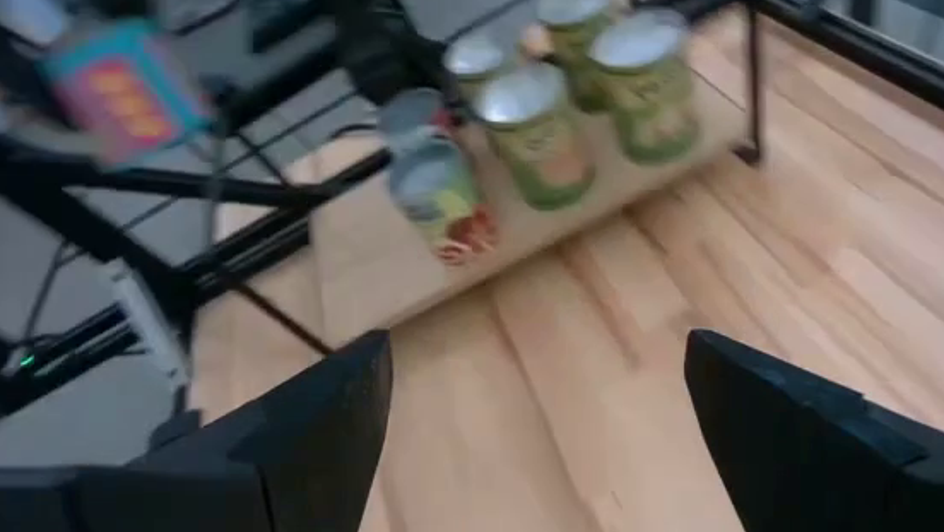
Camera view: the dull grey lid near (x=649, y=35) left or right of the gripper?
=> Right.
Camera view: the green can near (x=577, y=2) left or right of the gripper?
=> Right.
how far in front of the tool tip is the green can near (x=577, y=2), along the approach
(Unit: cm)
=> 41.4 centimetres.
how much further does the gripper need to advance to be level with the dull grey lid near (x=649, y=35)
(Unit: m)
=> 0.336 metres.
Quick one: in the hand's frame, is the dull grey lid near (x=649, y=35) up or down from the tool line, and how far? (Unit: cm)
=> Up 6.5 centimetres.
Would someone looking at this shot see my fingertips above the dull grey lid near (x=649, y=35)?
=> No.
